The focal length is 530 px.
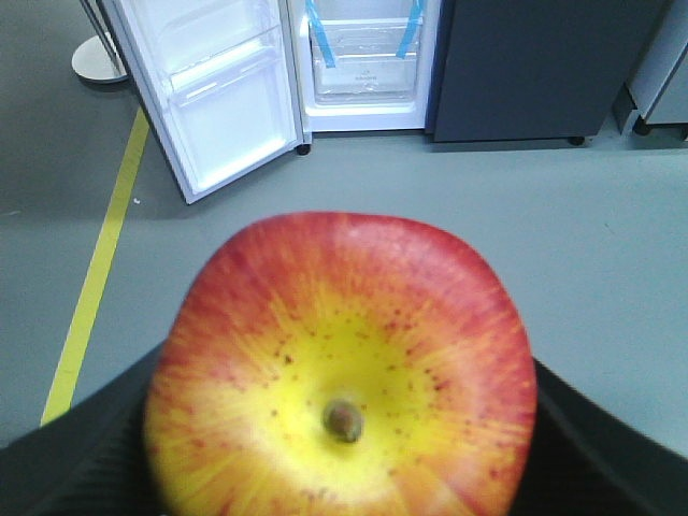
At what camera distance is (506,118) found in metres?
1.483

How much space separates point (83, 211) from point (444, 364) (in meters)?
1.596

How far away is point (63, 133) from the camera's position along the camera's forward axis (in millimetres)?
1685

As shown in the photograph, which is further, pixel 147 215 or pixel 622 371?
pixel 147 215

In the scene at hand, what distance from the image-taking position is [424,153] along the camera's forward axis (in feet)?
5.180

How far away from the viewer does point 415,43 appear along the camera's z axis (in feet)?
4.628

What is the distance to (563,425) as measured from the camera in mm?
82

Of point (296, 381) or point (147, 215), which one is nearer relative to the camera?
point (296, 381)

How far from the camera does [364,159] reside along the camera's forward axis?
157.2cm

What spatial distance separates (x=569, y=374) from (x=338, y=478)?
1.248 meters

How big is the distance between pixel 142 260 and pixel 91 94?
74.5 centimetres

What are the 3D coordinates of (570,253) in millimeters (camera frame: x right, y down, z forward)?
(581, 29, 1362)

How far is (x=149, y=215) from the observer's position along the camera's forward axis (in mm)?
1478

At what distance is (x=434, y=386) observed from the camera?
8.5 centimetres

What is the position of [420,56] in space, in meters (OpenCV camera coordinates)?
(0.209, -0.496, 1.423)

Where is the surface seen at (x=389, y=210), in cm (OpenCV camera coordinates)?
(13.3, -8.9, 149.7)

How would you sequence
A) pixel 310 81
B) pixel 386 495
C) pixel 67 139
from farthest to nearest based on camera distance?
pixel 67 139, pixel 310 81, pixel 386 495

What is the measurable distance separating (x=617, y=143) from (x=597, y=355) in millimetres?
703

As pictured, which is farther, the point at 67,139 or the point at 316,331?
the point at 67,139

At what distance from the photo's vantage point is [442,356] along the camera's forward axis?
3.39 inches

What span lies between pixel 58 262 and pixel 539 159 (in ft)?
4.444

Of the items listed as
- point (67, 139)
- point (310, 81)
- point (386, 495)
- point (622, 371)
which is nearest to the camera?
point (386, 495)

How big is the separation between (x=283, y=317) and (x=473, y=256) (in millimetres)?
36
